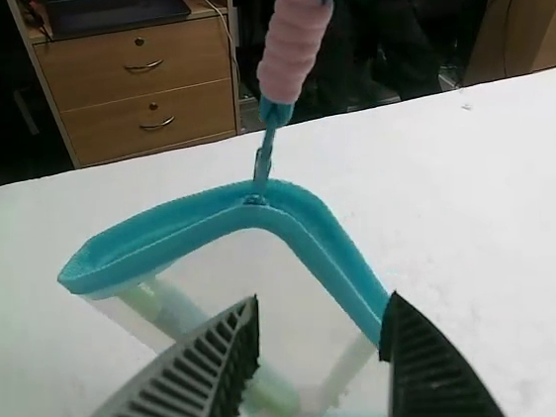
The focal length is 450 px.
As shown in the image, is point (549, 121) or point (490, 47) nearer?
point (549, 121)

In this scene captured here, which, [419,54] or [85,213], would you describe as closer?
[85,213]

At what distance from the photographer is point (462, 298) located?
39.2cm

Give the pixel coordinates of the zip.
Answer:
(302, 227)

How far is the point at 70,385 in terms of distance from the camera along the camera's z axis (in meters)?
0.332

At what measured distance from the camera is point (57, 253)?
408 mm

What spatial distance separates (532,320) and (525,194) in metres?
0.151

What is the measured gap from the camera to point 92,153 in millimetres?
1262

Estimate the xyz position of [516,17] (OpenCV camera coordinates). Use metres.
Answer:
(0.731, -0.584, 1.393)

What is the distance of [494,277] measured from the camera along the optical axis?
408 mm

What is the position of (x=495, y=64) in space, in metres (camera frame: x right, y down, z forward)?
(0.731, -0.483, 1.536)

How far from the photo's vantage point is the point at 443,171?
496 millimetres

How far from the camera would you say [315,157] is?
502mm

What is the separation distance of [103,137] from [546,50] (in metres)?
1.324

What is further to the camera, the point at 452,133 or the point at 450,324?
the point at 452,133

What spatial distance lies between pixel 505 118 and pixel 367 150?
0.192m

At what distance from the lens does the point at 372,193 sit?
469 mm

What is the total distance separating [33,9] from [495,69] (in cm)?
139.5
